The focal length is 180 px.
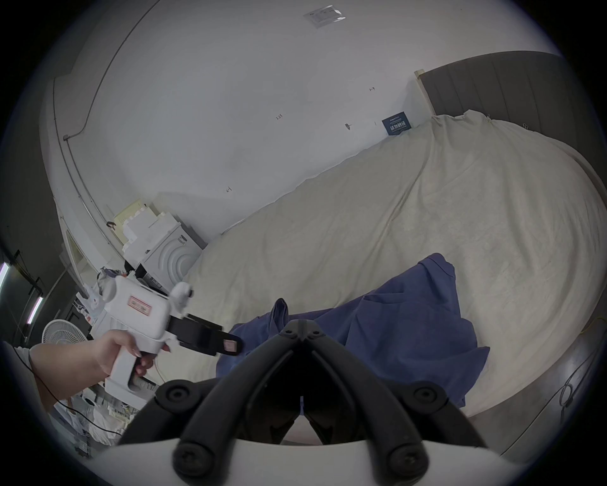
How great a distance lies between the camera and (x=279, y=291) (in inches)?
15.94

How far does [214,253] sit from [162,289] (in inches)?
23.17

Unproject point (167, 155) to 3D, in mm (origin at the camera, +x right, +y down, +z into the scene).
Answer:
(-1168, -756, 1129)

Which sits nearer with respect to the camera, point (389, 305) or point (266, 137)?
point (389, 305)

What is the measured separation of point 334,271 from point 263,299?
18.7cm

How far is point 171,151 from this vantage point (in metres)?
1.110

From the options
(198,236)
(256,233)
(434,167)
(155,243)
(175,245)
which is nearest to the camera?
(434,167)

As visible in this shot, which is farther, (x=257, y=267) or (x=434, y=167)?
(x=257, y=267)

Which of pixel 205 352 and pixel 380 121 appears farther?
pixel 380 121

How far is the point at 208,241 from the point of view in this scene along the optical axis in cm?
163.7

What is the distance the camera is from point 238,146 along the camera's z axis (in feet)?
3.595

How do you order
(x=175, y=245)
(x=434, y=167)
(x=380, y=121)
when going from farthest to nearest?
(x=175, y=245) → (x=380, y=121) → (x=434, y=167)

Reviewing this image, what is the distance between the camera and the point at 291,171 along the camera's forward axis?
1.177 m

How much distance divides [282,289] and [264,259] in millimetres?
189

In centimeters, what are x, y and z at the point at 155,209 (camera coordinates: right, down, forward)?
(-158.0, -35.9, 146.5)

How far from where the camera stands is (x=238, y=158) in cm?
114.7

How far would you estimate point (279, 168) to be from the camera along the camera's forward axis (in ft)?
3.853

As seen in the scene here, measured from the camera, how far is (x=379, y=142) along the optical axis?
954mm

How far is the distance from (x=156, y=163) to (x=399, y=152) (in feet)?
6.131

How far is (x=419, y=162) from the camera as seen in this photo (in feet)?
1.484

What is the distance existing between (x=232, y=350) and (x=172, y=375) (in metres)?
0.449

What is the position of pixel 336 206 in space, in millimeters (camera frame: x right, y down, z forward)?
(105, -118, 557)

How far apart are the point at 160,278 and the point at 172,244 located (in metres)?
0.330
